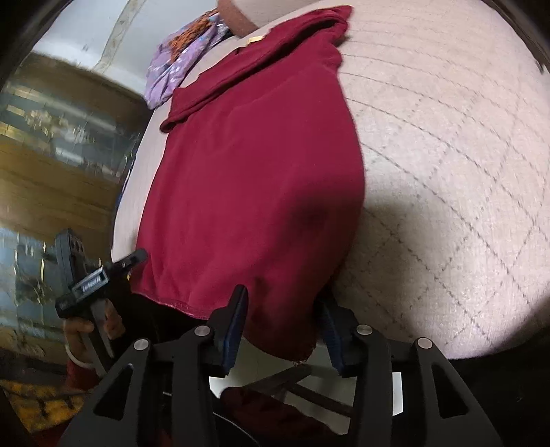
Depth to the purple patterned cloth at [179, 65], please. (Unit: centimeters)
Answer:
51 cm.
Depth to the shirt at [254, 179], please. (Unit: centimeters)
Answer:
17 cm.
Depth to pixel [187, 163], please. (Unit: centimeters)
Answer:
26 cm.
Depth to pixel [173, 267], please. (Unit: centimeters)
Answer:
21 cm.
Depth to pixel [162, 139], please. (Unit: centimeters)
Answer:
45 cm.
